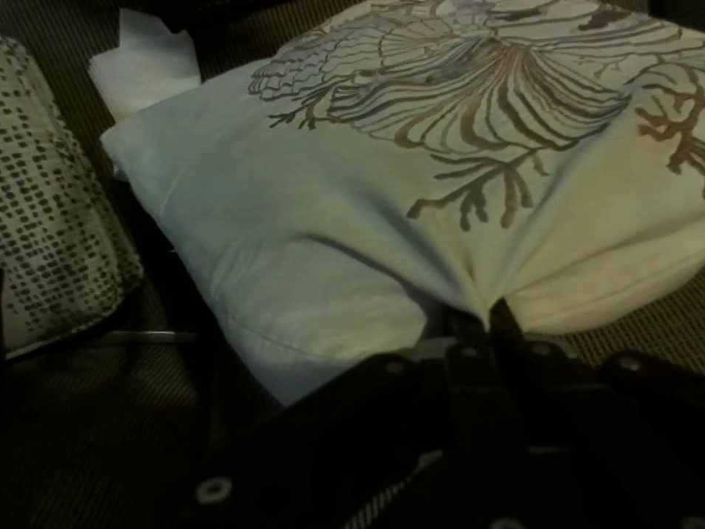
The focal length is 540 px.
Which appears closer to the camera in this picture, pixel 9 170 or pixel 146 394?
pixel 9 170

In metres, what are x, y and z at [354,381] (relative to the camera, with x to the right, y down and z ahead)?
(0.000, 0.025, 0.116)

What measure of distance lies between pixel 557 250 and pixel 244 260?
0.316 ft

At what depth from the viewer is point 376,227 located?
6.32 inches

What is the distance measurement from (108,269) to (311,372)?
14.72 inches

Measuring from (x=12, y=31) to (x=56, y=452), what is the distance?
390 mm

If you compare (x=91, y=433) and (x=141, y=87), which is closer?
(x=91, y=433)

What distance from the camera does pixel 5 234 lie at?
44.2cm

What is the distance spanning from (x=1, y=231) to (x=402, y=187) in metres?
0.403

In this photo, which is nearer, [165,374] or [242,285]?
[242,285]

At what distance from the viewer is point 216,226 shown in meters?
0.187

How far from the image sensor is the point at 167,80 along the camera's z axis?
1.781 ft

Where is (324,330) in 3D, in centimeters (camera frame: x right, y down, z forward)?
(-0.8, 1.9, 15.7)

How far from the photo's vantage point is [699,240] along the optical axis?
160 millimetres

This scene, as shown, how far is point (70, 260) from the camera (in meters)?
0.458

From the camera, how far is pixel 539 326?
0.510 ft

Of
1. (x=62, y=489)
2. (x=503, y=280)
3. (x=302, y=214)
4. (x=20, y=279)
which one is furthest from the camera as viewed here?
(x=20, y=279)

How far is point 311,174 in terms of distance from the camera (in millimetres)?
177

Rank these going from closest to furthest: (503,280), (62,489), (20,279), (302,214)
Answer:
1. (503,280)
2. (302,214)
3. (62,489)
4. (20,279)

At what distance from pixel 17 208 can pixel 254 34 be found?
271mm

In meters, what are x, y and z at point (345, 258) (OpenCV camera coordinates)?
(-0.002, -0.002, 0.162)

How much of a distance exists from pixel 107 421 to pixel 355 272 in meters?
0.405

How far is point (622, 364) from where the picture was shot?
0.387 ft
